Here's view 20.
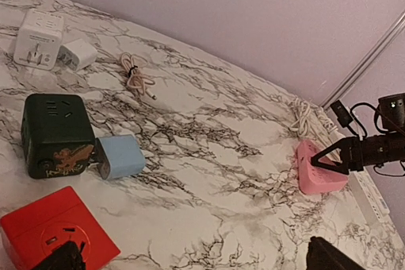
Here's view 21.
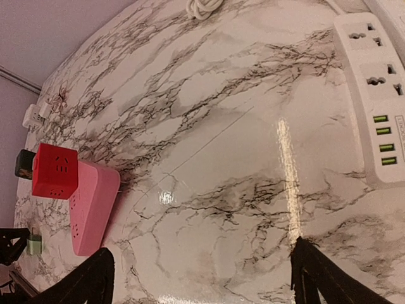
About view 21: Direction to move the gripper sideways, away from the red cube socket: right.
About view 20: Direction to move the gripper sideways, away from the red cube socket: right.
